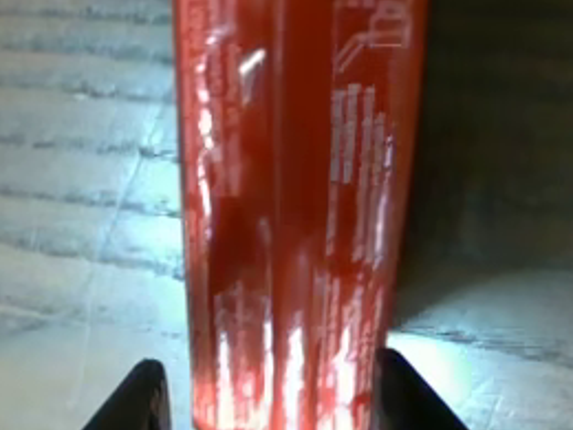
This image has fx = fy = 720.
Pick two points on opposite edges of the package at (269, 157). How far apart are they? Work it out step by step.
Actual size ≈ 2.6 cm
Opposite edges: (184, 157), (411, 157)
Size in pixels = 411 - 184 = 227 px
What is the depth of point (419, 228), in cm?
9.8
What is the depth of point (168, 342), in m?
0.12
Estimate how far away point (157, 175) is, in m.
0.10
